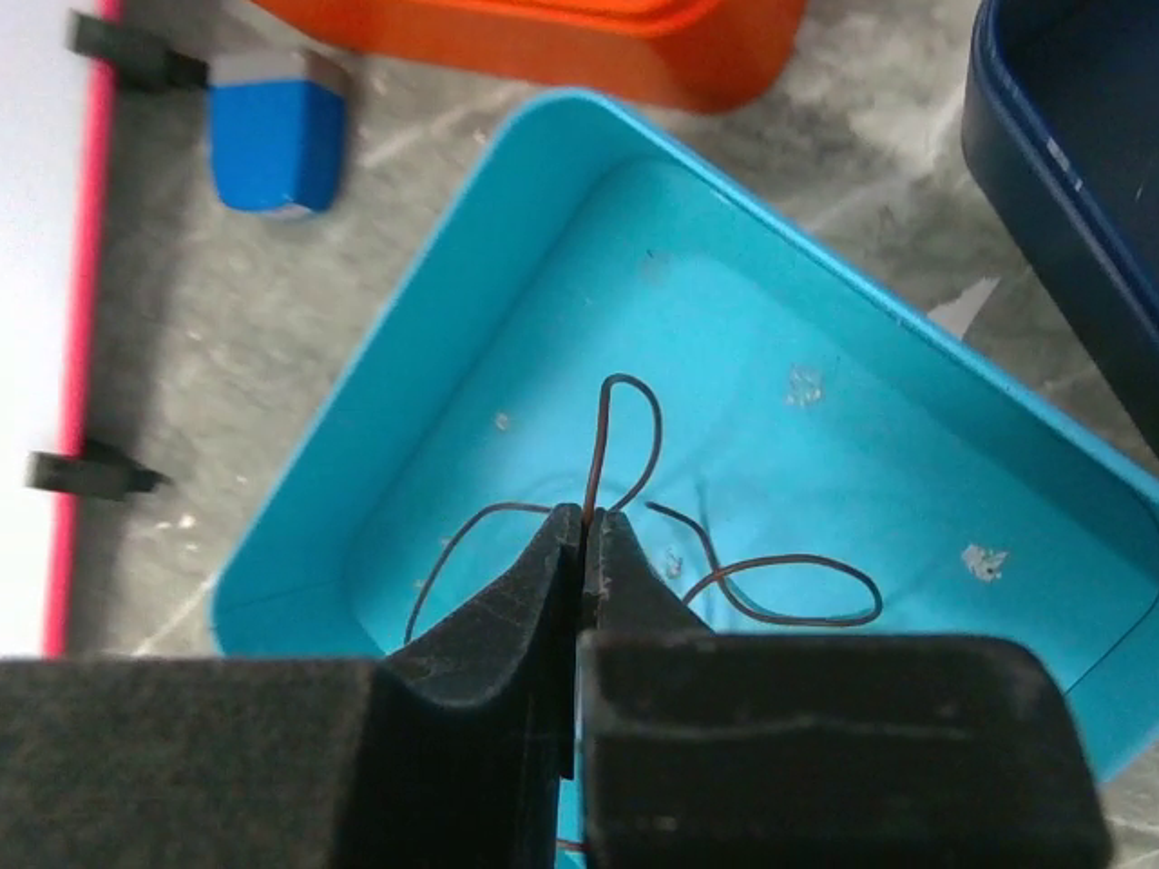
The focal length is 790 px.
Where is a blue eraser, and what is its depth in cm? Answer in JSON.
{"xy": [274, 89], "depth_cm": 25.6}
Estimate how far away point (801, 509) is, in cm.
21.4
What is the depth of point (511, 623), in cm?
9.1
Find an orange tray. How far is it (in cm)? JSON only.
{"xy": [669, 53], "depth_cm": 18.6}
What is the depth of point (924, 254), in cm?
20.4
